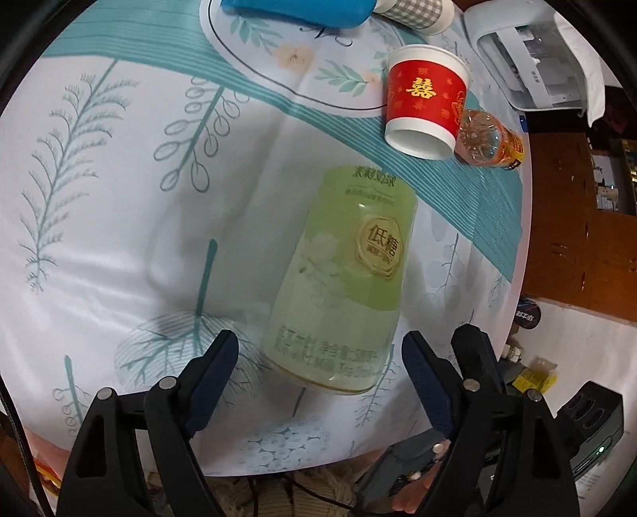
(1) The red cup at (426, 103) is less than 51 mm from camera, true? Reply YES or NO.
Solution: NO
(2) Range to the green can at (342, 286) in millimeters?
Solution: 100 mm
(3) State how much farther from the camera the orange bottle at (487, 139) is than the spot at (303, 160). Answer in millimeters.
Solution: 33 mm
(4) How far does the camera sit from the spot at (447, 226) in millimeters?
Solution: 221 mm
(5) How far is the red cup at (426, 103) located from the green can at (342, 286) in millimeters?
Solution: 131 mm
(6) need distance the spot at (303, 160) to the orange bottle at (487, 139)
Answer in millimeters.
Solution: 189 mm
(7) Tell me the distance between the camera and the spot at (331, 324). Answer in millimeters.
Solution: 98 mm
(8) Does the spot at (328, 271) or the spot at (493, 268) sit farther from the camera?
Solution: the spot at (493, 268)
